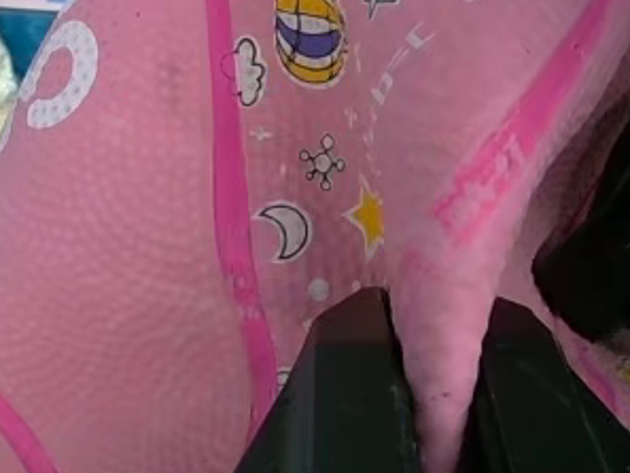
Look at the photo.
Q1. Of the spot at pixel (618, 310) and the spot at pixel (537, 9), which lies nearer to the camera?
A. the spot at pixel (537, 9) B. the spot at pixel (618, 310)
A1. A.

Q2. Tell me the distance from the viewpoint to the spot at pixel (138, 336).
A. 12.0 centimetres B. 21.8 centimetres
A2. A.

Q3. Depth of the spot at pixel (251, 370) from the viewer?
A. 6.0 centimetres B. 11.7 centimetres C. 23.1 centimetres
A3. B.

